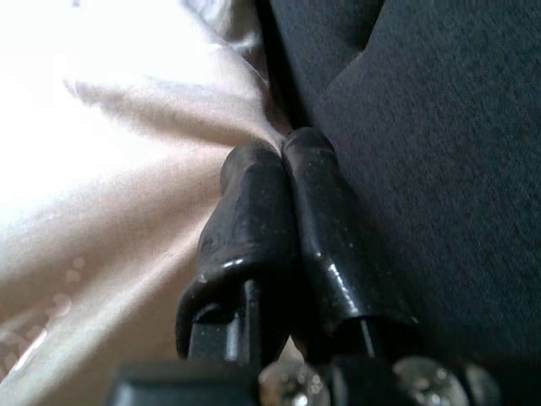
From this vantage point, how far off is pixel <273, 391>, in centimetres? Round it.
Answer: ~5 centimetres.
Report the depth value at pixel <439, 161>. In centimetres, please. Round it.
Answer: ~12 centimetres.
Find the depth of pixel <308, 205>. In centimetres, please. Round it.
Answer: ~6 centimetres.
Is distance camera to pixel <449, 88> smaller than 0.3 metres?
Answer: Yes.
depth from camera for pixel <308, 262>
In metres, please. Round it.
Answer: ~0.06 metres.
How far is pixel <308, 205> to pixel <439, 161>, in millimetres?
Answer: ~77 millimetres.
